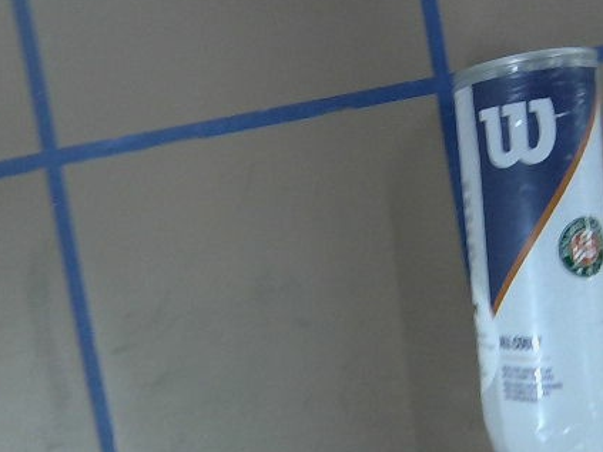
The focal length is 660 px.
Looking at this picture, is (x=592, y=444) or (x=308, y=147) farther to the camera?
(x=308, y=147)

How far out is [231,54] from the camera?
1.315 feet

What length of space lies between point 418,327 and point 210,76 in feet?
0.647

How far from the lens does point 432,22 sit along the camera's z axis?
40.1 cm

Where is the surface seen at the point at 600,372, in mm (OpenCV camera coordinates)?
(158, 78, 343)

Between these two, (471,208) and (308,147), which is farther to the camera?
(308,147)

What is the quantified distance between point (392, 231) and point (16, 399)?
0.252m

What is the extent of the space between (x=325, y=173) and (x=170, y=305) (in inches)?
4.89

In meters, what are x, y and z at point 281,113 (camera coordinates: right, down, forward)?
(-0.012, -0.067, 0.402)

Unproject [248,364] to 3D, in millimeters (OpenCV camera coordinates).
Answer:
(-32, 85, 404)

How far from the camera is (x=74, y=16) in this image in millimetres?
400

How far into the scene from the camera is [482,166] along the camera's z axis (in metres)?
0.351

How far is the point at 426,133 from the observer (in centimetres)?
40.3

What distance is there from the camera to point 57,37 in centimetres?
40.0

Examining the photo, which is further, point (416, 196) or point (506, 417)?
point (416, 196)

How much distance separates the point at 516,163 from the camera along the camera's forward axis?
34.0 cm

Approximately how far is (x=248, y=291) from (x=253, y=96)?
11.7cm

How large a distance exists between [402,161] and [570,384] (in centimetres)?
15.9

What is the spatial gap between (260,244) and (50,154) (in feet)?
0.445

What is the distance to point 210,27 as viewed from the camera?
40.0 cm

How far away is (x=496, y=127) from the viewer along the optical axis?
34.1 cm
